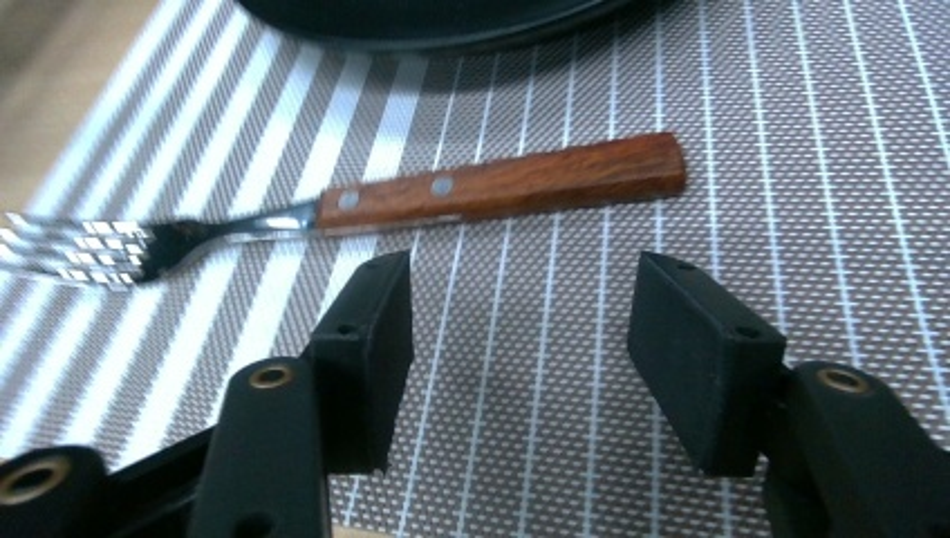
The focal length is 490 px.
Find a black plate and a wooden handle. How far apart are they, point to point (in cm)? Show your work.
Black plate: pixel (357, 25), depth ≈ 16.6 cm
Wooden handle: pixel (630, 169), depth ≈ 12.1 cm
Gap in the image plane ≈ 9.8 cm
Depth gap = 16.6 - 12.1 = 4.5 cm
Distance = √(gap in the image plane² + depth gap²) = √(9.8² + 4.5²) = 10.8 cm
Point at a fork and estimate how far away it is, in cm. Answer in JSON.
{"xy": [117, 254], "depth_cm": 16.3}
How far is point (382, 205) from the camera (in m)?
0.136
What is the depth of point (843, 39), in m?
0.134
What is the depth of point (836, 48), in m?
0.134
